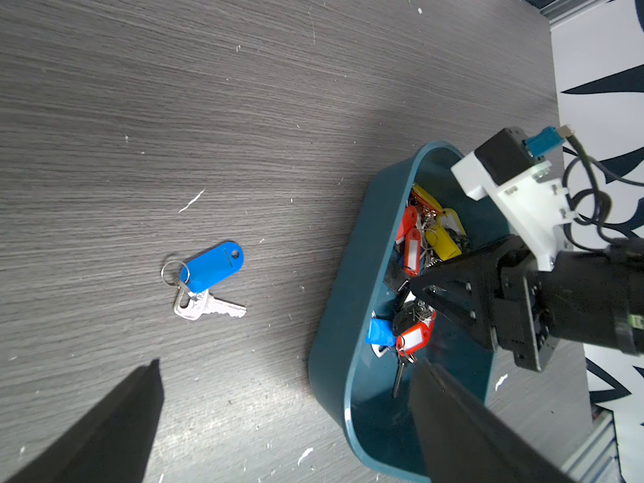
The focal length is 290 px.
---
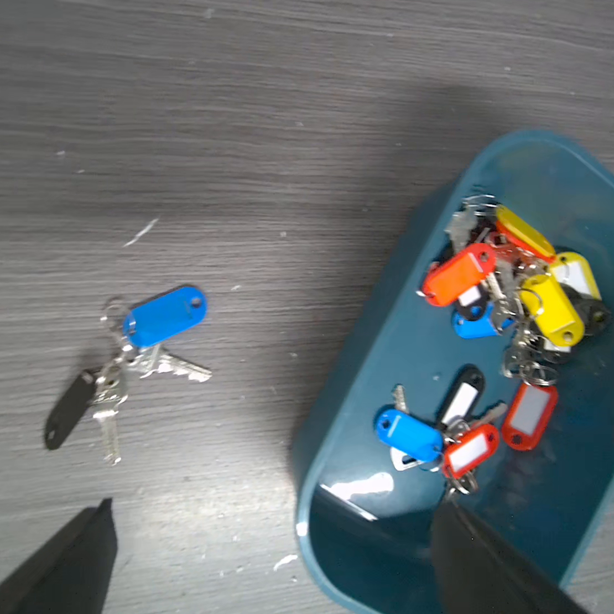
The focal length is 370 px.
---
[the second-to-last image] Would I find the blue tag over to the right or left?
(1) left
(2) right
(1) left
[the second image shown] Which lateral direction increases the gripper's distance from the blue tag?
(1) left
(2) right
(2) right
